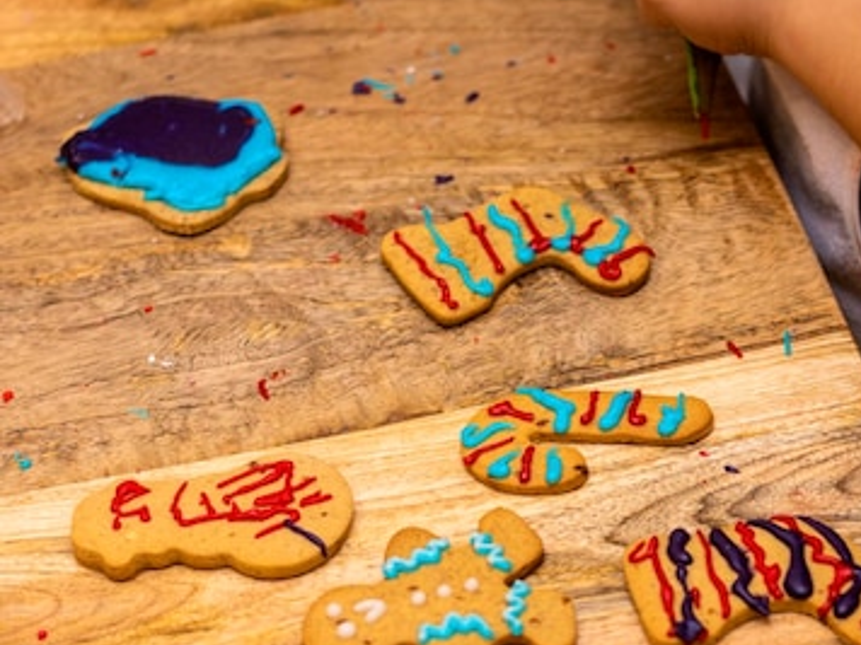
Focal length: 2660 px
If you measured the cookie with purple icing at pixel column 177, row 160 with a tape, what would you get along its longest side? Reply in plain English. I'd guess 7.7 cm.
depth from camera for the cookie with purple icing at pixel column 177, row 160
Reply in plain English. Approximately 89.1 cm.
Can you measure the gingerbread cookie at pixel column 765, row 585 to the cookie with blue icing at pixel column 446, row 605? Reply in plain English. I'd say 9.1 cm.
